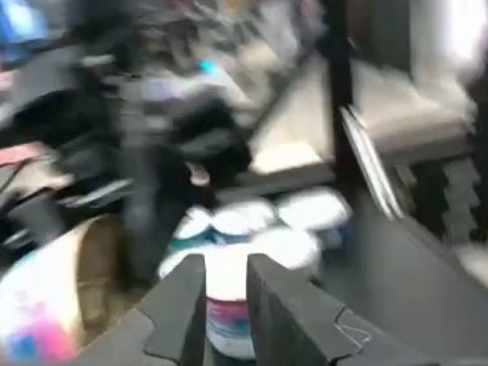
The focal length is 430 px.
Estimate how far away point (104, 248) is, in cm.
20.5
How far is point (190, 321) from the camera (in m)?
0.069
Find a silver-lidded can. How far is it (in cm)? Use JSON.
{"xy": [246, 217], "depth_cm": 55.1}
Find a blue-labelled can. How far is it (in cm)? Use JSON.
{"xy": [314, 210], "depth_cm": 52.9}
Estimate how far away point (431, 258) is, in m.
0.451
